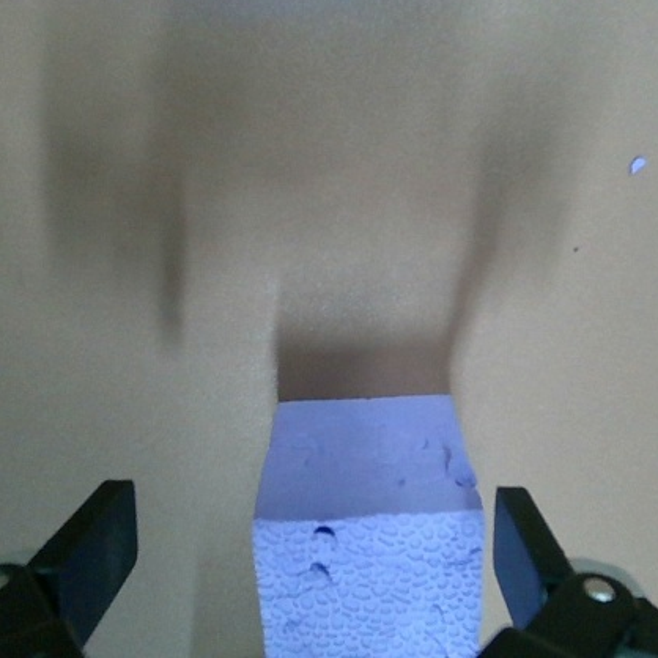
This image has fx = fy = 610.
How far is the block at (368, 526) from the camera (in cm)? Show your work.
True span ~ 5.5 cm
Endpoints: (254, 526), (484, 526)
Span in pixels = 484 - 254 = 230 px
Distance = focal length * true span / span in pixels = 610 * 5.5 / 230 = 14.6 cm
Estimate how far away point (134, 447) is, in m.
0.21
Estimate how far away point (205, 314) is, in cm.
19.4
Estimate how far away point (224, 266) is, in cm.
18.9
